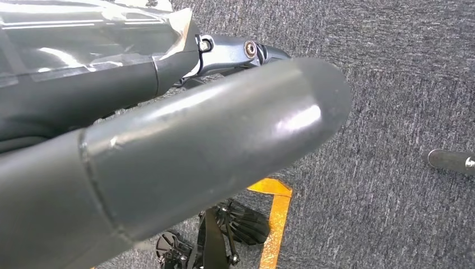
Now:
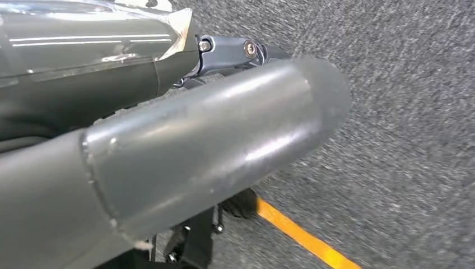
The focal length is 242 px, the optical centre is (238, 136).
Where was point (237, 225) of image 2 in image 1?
[245, 258]
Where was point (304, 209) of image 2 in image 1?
[301, 219]
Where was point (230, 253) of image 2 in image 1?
out of view
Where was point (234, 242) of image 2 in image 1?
out of view
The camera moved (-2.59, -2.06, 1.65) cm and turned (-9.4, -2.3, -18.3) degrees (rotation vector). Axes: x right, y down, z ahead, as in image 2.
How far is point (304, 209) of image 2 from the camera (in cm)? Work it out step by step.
Same point in image 1: (301, 219)
Lens distortion: small
Corrected for the turn = (301, 219) rotated by (9.4, 2.3, 18.3) degrees = (286, 194)
Shift in x = 286 - 304 = -18 px
Pixels from centre = 286 - 238 = 48 px
Depth = (focal length × move right - pixels from centre × move ahead) / shift = (242 × (-2.59) - 48 × 1.65) / (-18) = (-626.78 - 79.2) / (-18) = -705.98 / (-18) = 39.2 cm
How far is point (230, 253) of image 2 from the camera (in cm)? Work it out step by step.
Same point in image 1: out of view, so can't triangulate
Depth ≈ 44.7 cm
